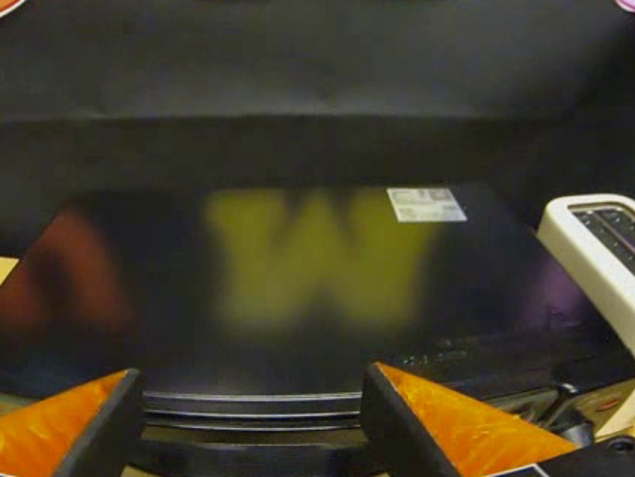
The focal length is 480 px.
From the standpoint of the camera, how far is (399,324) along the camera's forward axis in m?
0.20

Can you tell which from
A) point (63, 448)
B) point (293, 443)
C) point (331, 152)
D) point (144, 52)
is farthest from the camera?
point (331, 152)

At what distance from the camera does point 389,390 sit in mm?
133

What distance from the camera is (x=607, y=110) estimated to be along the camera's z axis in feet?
1.79

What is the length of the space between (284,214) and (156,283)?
0.311 ft

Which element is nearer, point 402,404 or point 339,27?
point 402,404

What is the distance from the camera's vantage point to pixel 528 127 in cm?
54.9

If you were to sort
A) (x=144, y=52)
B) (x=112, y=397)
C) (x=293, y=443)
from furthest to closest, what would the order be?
(x=144, y=52), (x=293, y=443), (x=112, y=397)

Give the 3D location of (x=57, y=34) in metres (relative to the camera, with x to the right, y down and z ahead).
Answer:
(-0.297, -0.259, 0.436)

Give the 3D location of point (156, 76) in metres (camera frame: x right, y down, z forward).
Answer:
(-0.180, -0.204, 0.481)

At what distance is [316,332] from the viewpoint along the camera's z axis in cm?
19.5

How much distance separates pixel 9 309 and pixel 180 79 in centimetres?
38.6

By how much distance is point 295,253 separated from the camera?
0.25m

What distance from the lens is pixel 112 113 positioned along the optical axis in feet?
1.62

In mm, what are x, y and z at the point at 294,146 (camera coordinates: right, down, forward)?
(-26, -120, 537)

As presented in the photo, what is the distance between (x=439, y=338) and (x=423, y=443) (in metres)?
0.09

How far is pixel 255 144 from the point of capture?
1.746 ft

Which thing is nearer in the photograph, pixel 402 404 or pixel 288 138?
pixel 402 404

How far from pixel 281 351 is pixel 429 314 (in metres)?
0.07

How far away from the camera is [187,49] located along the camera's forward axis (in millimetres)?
471

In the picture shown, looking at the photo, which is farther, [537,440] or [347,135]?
[347,135]

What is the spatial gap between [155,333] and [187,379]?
32mm

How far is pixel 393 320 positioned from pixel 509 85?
1.481 feet
